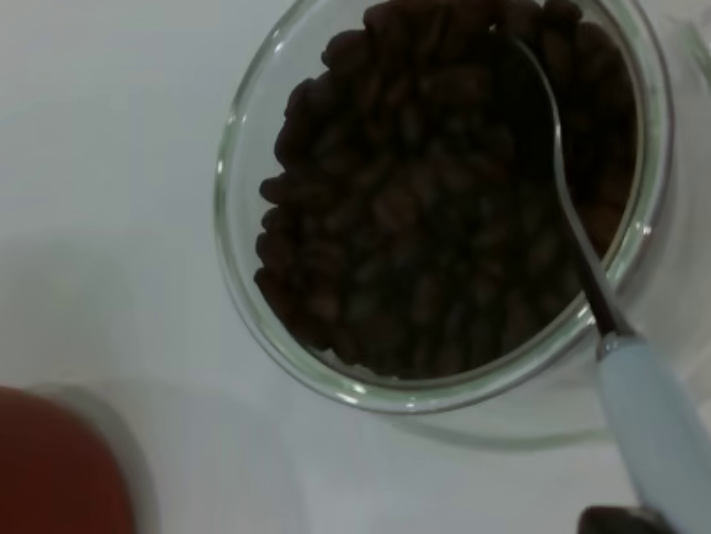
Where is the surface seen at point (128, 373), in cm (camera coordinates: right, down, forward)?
(-6.7, 3.2, 31.6)

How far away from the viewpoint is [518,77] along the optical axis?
0.193m

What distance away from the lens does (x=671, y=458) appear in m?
0.124

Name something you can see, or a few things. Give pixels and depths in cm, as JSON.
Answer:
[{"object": "blue spoon", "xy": [676, 460], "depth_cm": 12.4}]

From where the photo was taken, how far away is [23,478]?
0.269 metres

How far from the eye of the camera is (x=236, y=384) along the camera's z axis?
29.6cm

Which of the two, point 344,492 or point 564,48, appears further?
point 344,492

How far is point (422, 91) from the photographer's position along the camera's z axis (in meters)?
0.200

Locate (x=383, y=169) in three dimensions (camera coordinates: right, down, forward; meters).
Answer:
(0.005, -0.018, 0.201)

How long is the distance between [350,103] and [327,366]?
0.050 meters

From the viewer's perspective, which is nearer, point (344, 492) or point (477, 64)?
point (477, 64)

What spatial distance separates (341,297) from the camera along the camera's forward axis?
198mm

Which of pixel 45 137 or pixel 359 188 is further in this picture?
pixel 45 137

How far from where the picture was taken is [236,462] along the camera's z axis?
292 mm

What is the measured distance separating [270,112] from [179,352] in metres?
0.116

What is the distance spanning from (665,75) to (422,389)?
6.4 centimetres

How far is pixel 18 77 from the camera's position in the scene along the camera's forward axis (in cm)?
36.5

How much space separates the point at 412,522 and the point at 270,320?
0.086 m
